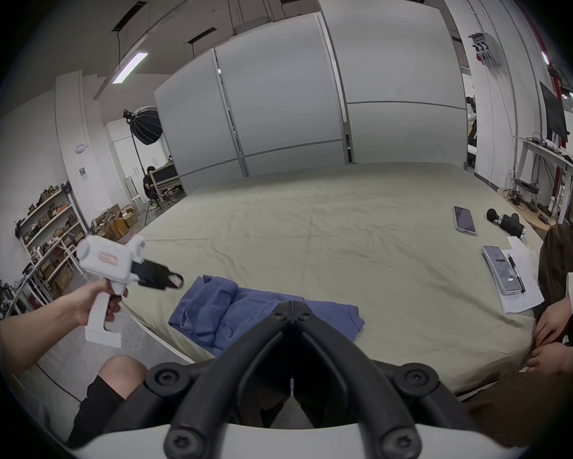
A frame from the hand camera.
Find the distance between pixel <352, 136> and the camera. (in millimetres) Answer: Approx. 1315 mm
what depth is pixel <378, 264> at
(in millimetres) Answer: Approx. 380 mm
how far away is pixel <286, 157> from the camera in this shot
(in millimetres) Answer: Approx. 1584 mm
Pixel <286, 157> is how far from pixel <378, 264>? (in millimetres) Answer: Approx. 1429 mm
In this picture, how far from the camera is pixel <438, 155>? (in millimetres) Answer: Approx. 1148 mm
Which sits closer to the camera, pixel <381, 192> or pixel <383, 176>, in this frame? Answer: Pixel <381, 192>
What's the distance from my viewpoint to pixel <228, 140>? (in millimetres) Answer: Approx. 1595 mm
